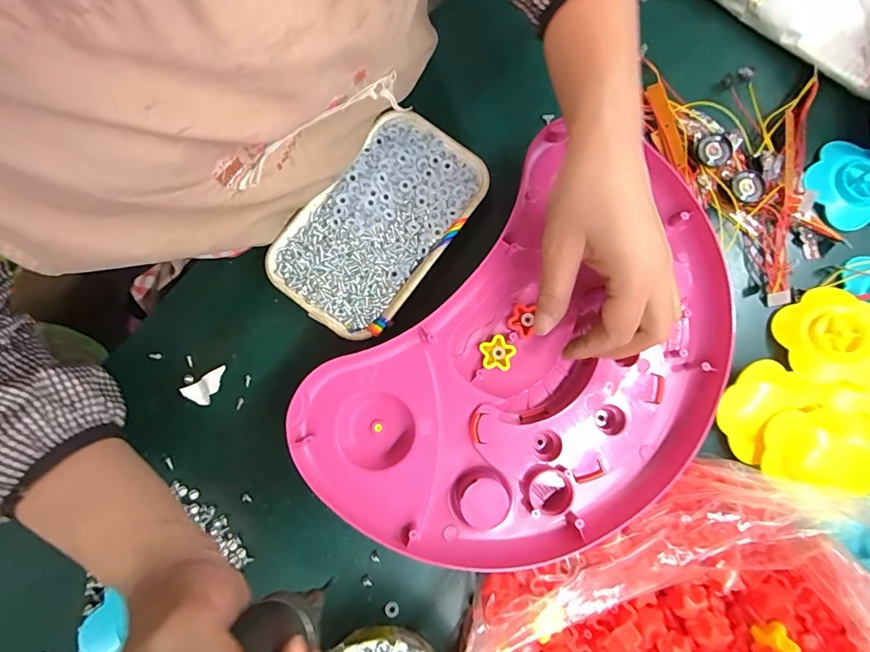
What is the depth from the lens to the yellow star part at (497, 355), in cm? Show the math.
Edge pixels: (479, 350), (516, 350)
Actual span across the view ≈ 2.8 cm
Apparent span = 516 - 479 = 37 px
Focal length ≈ 430 px
Depth = focal length · actual span / apparent span = 430 · 2.8 / 37 = 32.5 cm
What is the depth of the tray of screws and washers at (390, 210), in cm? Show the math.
Edge pixels: (446, 133), (306, 312)
Actual span across the view ≈ 18.2 cm
Apparent span = √((446 - 306)² + (312 - 133)²) = 227 px
Depth = focal length · actual span / apparent span = 430 · 18.2 / 227 = 34.5 cm
